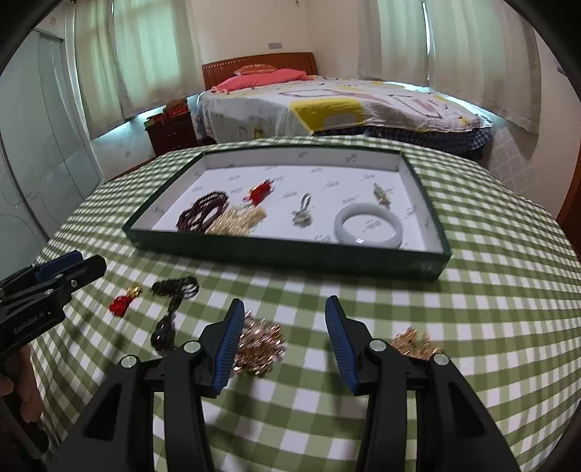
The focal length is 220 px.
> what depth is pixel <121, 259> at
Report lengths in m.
0.224 metres
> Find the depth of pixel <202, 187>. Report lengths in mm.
315 millimetres
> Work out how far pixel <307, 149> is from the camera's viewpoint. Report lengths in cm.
30.6 centimetres
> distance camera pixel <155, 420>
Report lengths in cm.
10.0 centimetres
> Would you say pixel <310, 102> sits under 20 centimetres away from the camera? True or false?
false
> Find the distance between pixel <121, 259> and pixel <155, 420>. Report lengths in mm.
198 millimetres
